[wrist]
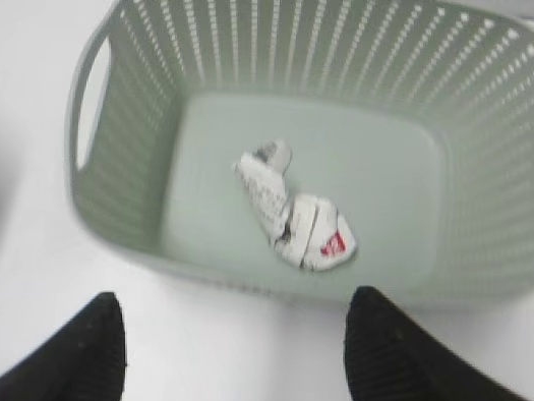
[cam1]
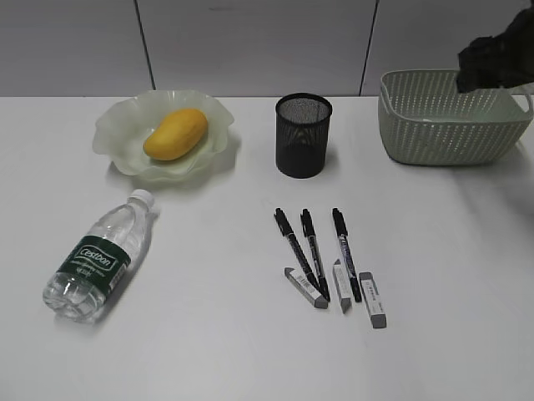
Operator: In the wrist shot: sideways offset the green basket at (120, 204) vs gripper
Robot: To be in line with the green basket at (120, 204), the fingertips should slide 2.2in left.
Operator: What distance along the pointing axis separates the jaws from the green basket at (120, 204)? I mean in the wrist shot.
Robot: The remaining forward travel before the fingers are even with the green basket at (120, 204) is 5.0in.
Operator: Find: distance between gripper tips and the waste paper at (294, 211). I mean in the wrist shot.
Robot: The Euclidean distance from the gripper fingertips to the waste paper at (294, 211) is 6.1in.
